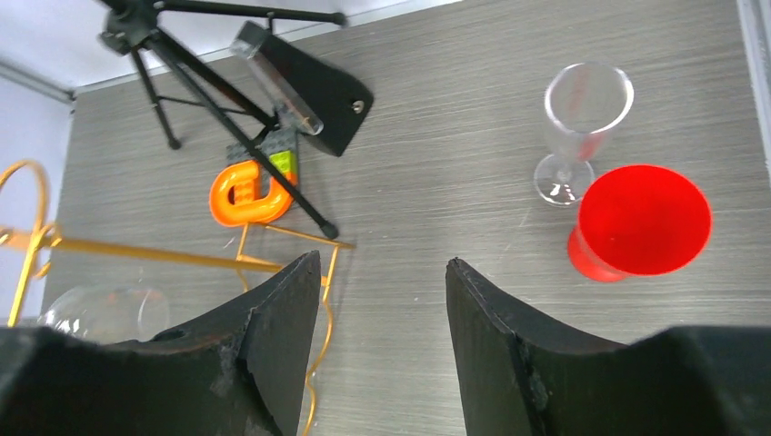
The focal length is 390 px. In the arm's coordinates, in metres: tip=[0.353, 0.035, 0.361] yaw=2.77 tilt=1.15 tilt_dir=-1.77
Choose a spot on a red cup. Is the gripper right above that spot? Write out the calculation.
Red cup: pixel (644, 227)
Going straight down, the gripper lands at: (484, 298)
Offset right in the picture ≈ 0.137 m
Offset up in the picture ≈ 0.046 m
Picture right, in the arm's axes = (cos(yaw), sin(yaw)) = (cos(2.77), sin(2.77)) = (-0.932, 0.363)
Picture up, in the arm's axes = (-sin(yaw), cos(yaw)) = (-0.363, -0.932)
Move = offset right · picture right + offset up · picture up = 0.137 · (-0.932, 0.363) + 0.046 · (-0.363, -0.932) = (-0.144, 0.007) m
Target = tip + move = (0.353, 0.035) + (-0.144, 0.007) = (0.209, 0.042) m
Distance to move = √((-0.144)² + 0.007²) = 0.144 m
Lined up (within 0.02 m)? 0.144 ≥ 0.02, so no
